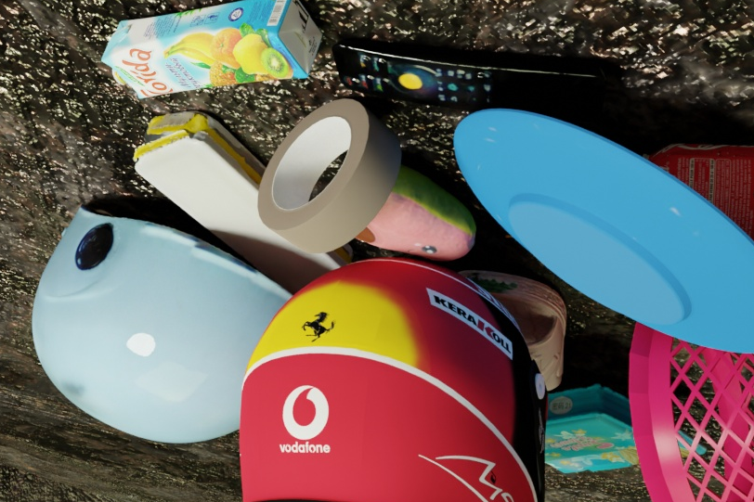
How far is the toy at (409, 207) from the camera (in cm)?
58.4
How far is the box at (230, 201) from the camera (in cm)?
64.4
